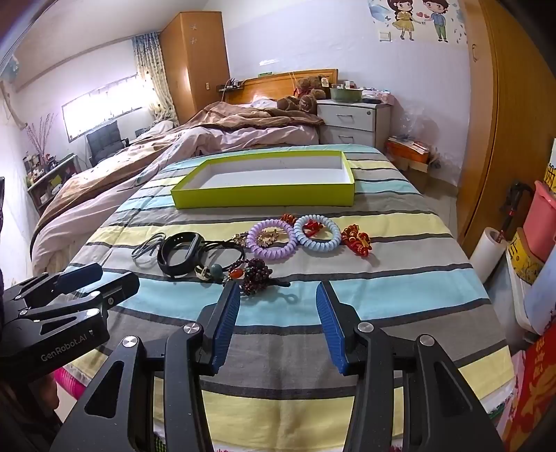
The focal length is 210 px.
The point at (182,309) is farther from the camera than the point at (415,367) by 117 mm.
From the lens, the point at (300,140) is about 1169 mm away.
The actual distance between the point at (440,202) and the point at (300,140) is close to 1033 mm.
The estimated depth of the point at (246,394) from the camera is 112 mm.
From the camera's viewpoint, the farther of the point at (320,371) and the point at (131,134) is the point at (131,134).
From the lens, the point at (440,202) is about 1139 mm away.
